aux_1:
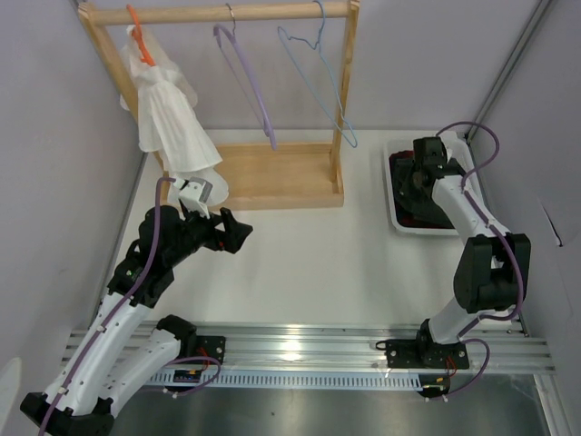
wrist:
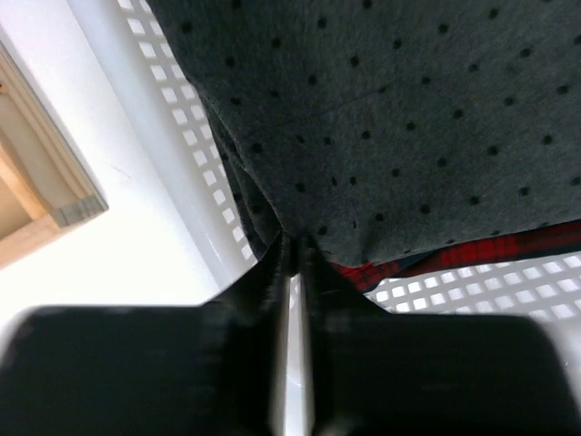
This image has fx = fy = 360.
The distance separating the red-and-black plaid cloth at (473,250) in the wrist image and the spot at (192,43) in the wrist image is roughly 17 cm.
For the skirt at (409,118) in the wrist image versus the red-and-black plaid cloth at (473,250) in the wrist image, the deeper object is the red-and-black plaid cloth.
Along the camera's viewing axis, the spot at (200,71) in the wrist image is 15 cm out.
